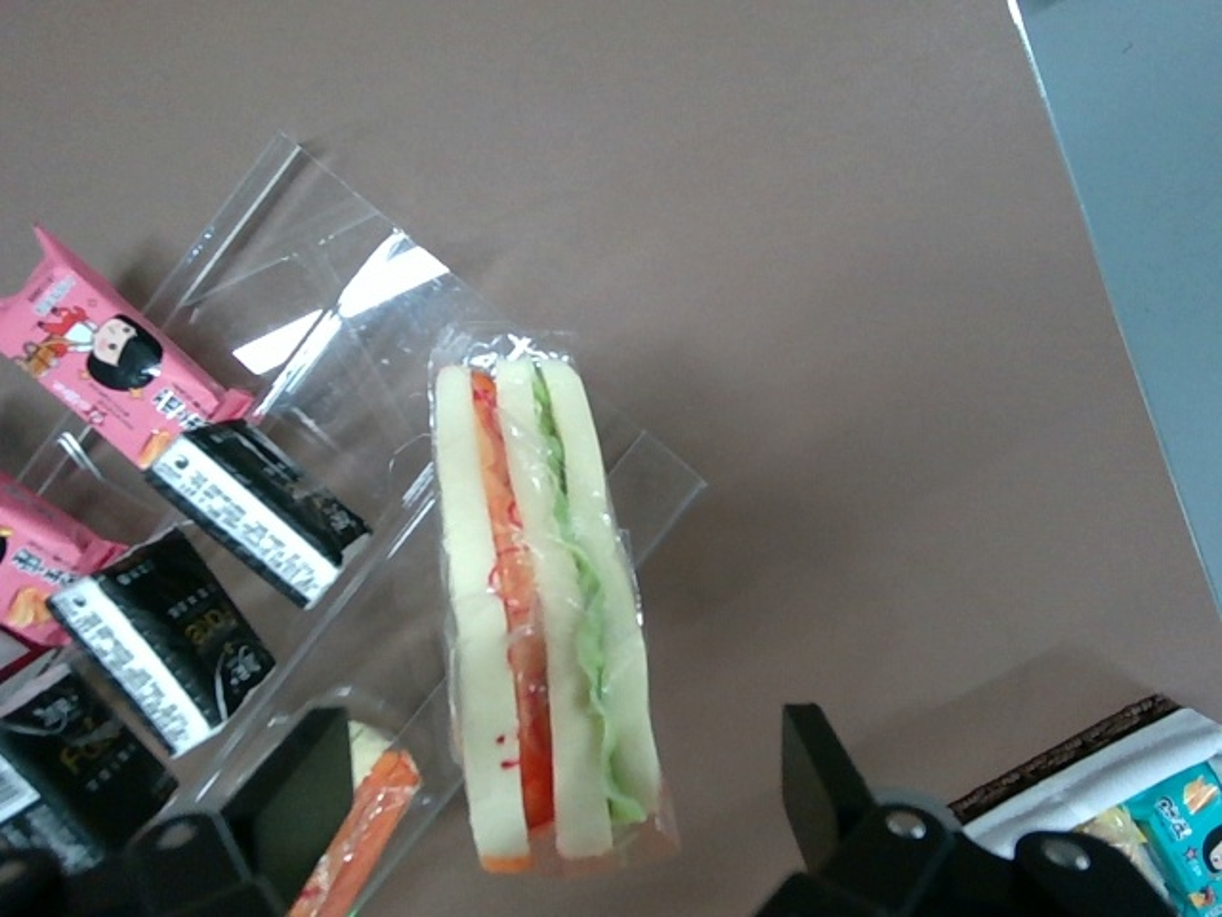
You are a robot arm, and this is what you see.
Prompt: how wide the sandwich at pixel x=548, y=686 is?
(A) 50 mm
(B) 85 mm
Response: A

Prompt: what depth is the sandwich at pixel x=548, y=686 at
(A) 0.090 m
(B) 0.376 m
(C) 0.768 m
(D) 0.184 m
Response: D

